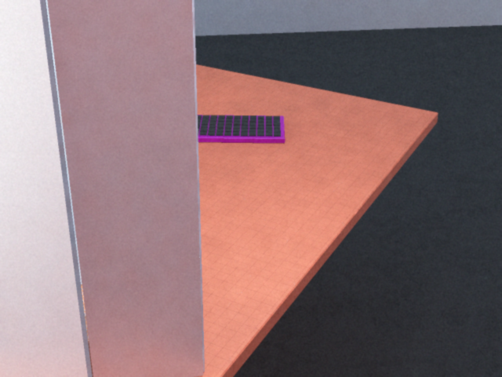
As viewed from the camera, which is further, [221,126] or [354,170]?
[221,126]

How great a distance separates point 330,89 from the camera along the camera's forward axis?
379.4 cm

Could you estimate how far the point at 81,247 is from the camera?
944 millimetres

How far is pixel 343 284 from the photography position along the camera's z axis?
7.796 feet

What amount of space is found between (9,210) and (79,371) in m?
0.252

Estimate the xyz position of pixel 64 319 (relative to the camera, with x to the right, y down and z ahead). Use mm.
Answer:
(-241, 169, 993)

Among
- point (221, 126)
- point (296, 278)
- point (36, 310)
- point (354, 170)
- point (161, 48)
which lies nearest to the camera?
point (161, 48)

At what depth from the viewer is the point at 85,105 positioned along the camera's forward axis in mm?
859

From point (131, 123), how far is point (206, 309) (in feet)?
1.444

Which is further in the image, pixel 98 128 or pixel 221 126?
pixel 221 126

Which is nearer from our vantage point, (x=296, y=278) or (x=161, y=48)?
(x=161, y=48)

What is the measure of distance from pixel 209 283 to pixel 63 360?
0.323m

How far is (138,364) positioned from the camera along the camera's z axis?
1054 mm

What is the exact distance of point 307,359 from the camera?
2.077 meters

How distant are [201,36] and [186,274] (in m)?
3.664

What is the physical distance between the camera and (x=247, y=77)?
6.990ft

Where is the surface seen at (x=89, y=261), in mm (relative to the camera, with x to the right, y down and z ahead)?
(-202, 91, 956)

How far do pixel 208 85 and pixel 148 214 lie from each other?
1.173 metres

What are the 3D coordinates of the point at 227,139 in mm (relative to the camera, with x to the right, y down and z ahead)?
(-53, -112, 1756)

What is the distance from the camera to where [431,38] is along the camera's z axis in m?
4.524

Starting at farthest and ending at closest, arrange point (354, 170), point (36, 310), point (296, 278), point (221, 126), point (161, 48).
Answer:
1. point (221, 126)
2. point (354, 170)
3. point (296, 278)
4. point (36, 310)
5. point (161, 48)

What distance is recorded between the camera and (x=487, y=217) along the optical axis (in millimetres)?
2737

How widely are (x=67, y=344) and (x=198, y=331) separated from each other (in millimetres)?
175
